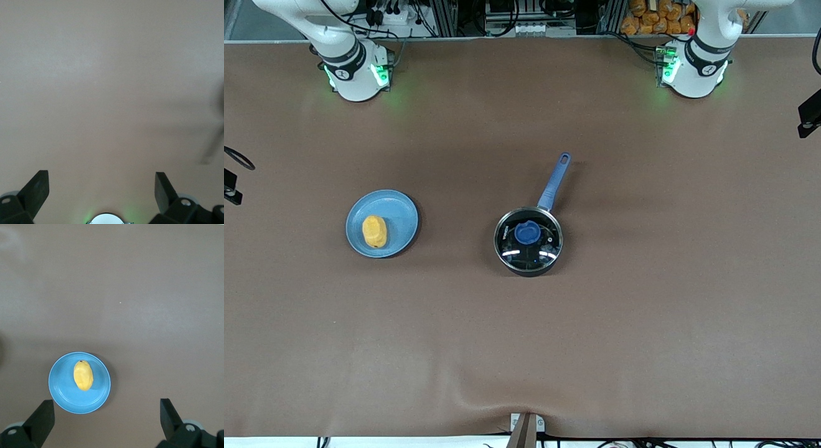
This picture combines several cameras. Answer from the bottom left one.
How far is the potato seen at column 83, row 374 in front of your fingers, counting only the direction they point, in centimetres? 34.7 centimetres
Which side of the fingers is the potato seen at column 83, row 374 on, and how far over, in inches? left 3.5 inches
